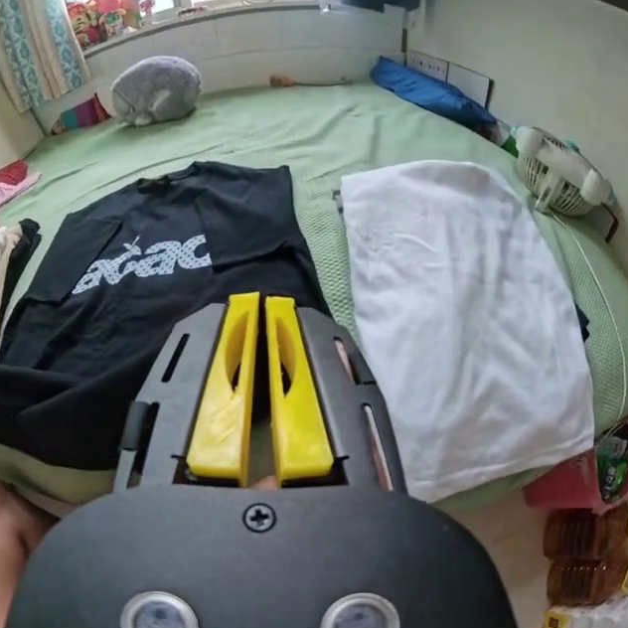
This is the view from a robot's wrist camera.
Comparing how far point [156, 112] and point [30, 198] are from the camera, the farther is point [156, 112].
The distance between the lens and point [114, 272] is 0.396 metres.
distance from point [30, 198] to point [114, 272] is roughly 0.819 metres
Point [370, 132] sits 0.711 metres from the camera.
